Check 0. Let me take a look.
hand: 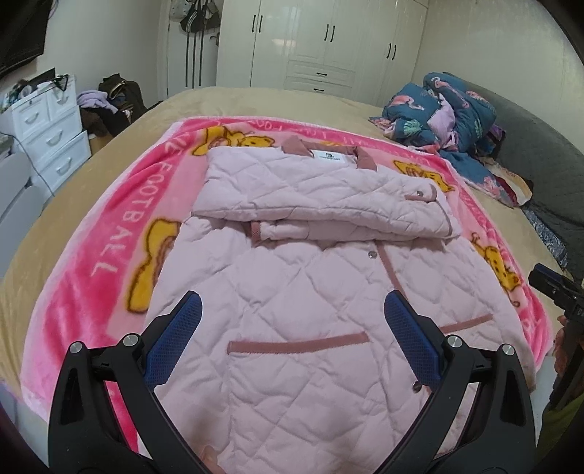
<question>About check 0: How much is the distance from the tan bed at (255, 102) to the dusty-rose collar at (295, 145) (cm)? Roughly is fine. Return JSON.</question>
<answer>{"value_cm": 75}</answer>
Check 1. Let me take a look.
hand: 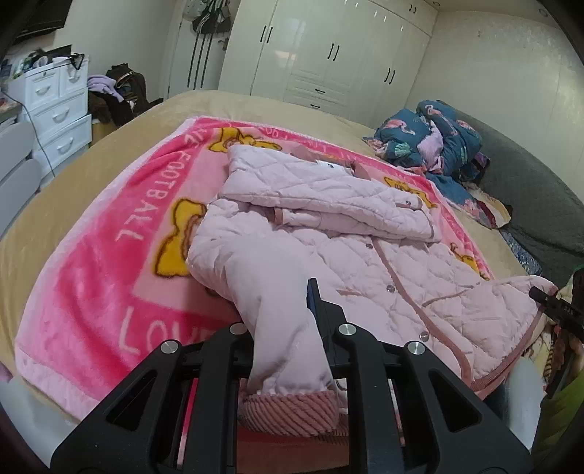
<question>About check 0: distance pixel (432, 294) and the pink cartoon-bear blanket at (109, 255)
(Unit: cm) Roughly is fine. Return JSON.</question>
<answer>{"value_cm": 48}</answer>
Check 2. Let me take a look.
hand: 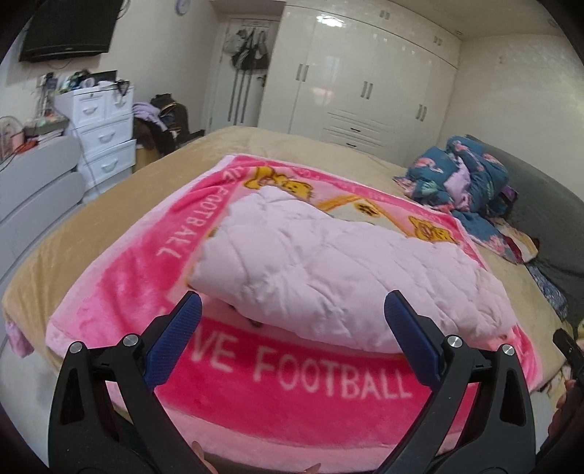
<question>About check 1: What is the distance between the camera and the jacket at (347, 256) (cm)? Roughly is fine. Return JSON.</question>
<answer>{"value_cm": 35}</answer>
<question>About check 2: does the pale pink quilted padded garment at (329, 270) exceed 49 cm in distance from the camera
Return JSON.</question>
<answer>{"value": false}</answer>
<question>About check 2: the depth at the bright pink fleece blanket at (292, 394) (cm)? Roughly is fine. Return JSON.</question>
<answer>{"value_cm": 22}</answer>
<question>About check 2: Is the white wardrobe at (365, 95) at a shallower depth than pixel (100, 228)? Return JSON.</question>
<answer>{"value": false}</answer>
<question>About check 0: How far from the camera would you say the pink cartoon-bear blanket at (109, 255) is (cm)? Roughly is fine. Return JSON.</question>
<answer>{"value_cm": 25}</answer>
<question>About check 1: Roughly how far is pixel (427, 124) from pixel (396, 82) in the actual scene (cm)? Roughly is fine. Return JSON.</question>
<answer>{"value_cm": 180}</answer>
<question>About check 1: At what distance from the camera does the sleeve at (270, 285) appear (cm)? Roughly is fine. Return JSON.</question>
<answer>{"value_cm": 9}</answer>
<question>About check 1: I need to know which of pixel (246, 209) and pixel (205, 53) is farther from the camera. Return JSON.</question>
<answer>{"value": "pixel (205, 53)"}</answer>
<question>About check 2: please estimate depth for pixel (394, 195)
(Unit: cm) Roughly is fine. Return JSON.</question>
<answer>{"value_cm": 102}</answer>
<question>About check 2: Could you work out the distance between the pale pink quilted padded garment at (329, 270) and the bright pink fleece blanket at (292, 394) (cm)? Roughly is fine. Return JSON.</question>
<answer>{"value_cm": 16}</answer>
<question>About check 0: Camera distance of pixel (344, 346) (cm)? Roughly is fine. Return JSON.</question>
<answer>{"value_cm": 20}</answer>
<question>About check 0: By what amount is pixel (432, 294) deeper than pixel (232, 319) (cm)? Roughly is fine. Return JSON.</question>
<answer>{"value_cm": 6}</answer>
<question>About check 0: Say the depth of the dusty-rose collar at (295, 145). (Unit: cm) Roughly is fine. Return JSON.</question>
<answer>{"value_cm": 50}</answer>
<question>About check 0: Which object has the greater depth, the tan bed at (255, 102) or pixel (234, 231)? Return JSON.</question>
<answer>{"value": "tan bed at (255, 102)"}</answer>
